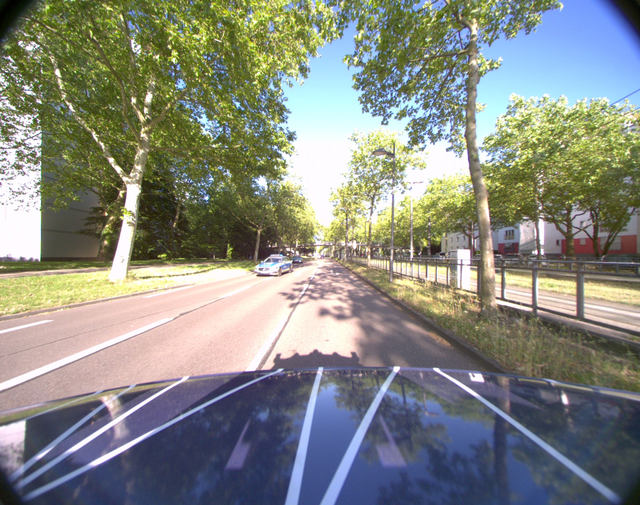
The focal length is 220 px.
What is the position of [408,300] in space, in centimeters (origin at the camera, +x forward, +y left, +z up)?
(671, -261, -135)

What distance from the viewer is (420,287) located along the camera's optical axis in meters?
8.40

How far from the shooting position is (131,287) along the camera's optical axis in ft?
33.2

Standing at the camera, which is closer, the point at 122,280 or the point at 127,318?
the point at 127,318

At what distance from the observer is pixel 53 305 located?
7064mm

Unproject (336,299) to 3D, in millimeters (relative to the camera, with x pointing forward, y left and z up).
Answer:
(8238, -572, -1645)

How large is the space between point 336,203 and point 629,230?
1575 inches

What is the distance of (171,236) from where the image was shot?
2640cm

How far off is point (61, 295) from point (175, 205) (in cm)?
2382

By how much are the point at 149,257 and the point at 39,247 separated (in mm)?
9999

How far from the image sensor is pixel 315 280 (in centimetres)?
1433

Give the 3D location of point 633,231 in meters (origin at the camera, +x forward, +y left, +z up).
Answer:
(30.11, -41.87, 3.08)

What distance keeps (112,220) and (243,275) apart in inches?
521

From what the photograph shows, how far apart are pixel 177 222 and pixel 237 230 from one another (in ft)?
49.2

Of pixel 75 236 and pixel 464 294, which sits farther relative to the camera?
pixel 75 236

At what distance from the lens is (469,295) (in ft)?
18.0

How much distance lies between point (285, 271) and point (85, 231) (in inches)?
881

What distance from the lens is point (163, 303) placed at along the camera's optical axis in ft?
26.7

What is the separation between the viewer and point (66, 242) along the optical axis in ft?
82.9

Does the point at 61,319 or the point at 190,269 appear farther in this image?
the point at 190,269

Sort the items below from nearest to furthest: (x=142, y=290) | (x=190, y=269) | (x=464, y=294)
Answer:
(x=464, y=294) < (x=142, y=290) < (x=190, y=269)

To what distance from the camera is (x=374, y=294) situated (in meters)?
8.98

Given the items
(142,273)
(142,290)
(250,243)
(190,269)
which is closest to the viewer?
(142,290)
